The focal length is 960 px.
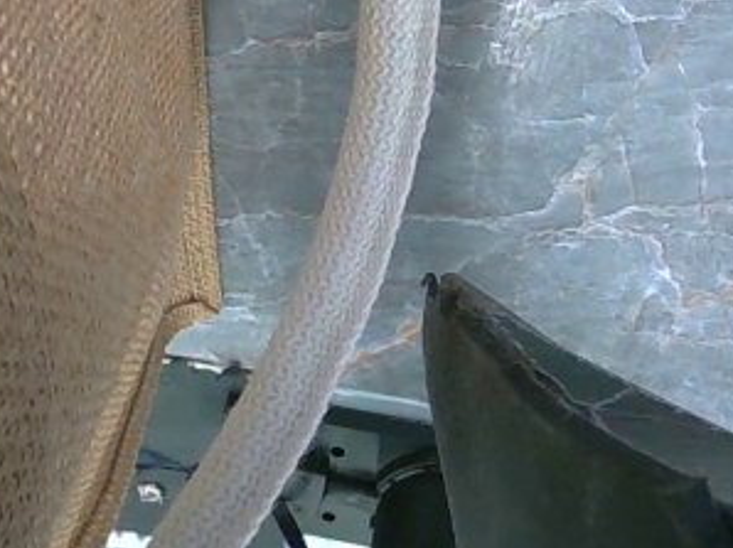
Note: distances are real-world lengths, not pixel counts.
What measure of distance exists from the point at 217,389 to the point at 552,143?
17.2 cm

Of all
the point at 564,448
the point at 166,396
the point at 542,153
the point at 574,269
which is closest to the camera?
the point at 564,448

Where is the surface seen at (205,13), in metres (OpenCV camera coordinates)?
(-0.054, -0.087, 0.312)

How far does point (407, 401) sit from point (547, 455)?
1.000 feet

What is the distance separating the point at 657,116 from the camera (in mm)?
318

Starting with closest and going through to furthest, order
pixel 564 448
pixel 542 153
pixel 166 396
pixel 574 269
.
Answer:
1. pixel 564 448
2. pixel 542 153
3. pixel 574 269
4. pixel 166 396

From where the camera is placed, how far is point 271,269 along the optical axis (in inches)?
14.50

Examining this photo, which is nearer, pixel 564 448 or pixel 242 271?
pixel 564 448

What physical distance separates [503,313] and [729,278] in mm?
245

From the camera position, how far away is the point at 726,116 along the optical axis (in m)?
0.316

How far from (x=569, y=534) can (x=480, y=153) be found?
250 millimetres

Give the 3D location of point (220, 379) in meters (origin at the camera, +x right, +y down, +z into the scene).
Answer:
(-0.062, 0.044, 0.402)

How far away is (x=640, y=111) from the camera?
318 millimetres

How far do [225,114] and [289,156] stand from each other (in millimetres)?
27

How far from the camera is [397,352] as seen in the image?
15.15 inches

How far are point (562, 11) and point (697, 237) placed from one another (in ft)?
0.310

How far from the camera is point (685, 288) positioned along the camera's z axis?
35.4 cm

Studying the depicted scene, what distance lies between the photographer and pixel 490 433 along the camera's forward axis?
4.53 inches

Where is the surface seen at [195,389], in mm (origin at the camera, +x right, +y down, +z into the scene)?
(-73, 49, 405)

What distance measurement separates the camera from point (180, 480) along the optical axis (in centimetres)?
43.1

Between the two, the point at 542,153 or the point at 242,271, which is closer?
the point at 542,153

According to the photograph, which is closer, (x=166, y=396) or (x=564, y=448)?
(x=564, y=448)

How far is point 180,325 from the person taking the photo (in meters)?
0.372
